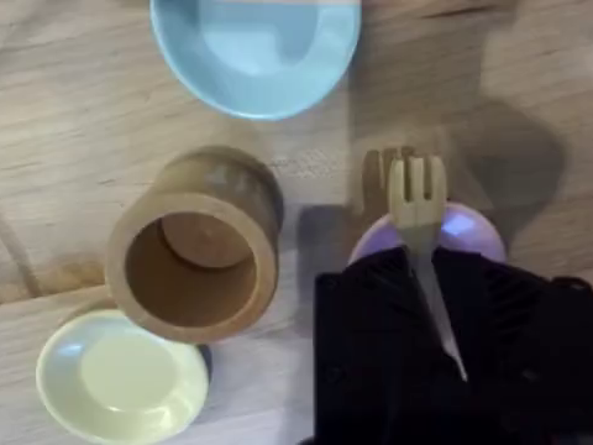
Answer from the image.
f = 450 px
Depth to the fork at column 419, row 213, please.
Estimated at 8 in.
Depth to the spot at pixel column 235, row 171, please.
Estimated at 7 in.
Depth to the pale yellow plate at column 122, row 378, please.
Estimated at 9 in.
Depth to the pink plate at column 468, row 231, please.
Estimated at 8 in.
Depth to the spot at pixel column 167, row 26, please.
Estimated at 7 in.
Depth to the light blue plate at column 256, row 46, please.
Estimated at 7 in.
